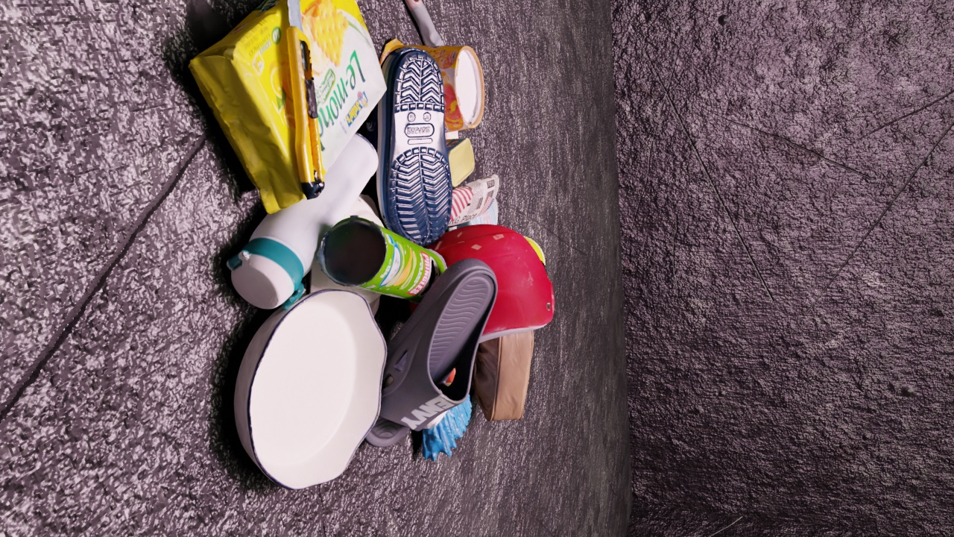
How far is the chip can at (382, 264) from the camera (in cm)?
76.1
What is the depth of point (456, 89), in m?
0.89
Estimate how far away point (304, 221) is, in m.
0.66
